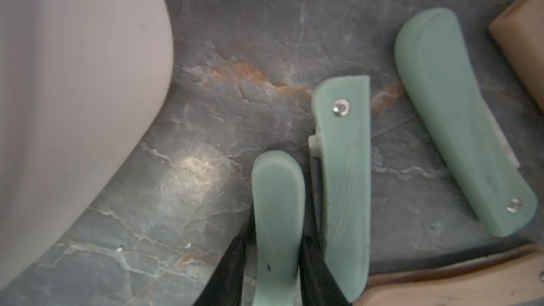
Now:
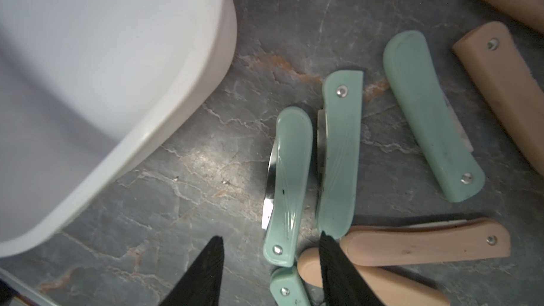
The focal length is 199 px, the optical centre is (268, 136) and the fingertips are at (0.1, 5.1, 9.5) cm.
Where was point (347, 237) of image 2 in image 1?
[363, 297]
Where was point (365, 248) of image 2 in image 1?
out of view
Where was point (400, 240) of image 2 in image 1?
[431, 293]
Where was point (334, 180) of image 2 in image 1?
[340, 230]
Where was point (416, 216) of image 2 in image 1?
[446, 253]
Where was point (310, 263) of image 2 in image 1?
out of view
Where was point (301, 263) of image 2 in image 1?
out of view
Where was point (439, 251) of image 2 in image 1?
[481, 299]
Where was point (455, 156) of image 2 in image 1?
[499, 180]
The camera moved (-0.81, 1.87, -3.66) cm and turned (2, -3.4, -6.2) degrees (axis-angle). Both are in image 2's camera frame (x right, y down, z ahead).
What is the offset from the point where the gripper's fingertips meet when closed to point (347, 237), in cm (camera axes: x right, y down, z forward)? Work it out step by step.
Same point in image 1: (363, 297)
Lens distortion: small
Without the rotation = (363, 297) rotated by (-2, 3.4, 6.2) degrees = (361, 324)
Shift in y = 324 - 237 = 87 px
Pixels from centre = 324 - 136 = 188 px
Depth = (focal length * move down - pixels from centre * move ahead) / shift = (199 * 1.87 - 188 * (-3.66)) / 87 = (372.13 - (-688.08)) / 87 = 1060.21 / 87 = 12.2 cm
Right of the camera ~ 4.9 cm
Down from the camera ~ 5.8 cm
From the fingertips = (right, down, depth) - fingertips = (4.9, 5.8, 12.2) - (0.1, 5.1, 9.5) = (4.8, 0.7, 2.7) cm
Between the fingers? no
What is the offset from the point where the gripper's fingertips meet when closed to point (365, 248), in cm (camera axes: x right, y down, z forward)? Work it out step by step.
Same point in image 1: out of view, so can't triangulate
Depth by eye ~ 12.3 cm
Right of the camera ~ 6.0 cm
Down from the camera ~ 6.5 cm
From the fingertips = (right, down, depth) - fingertips = (6.0, 6.5, 12.3) - (0.1, 5.1, 9.5) = (5.9, 1.4, 2.8) cm
Between the fingers? no
